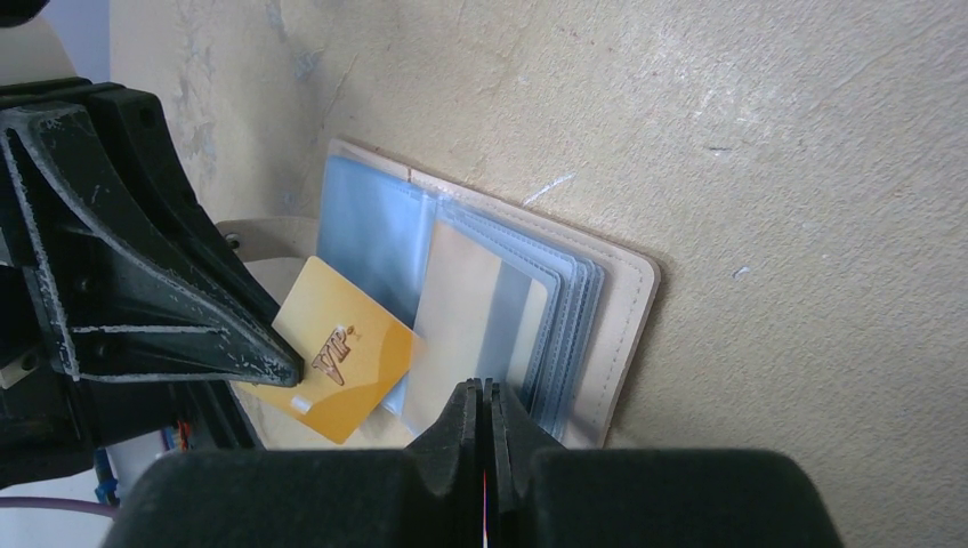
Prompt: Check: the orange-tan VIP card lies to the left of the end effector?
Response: Yes

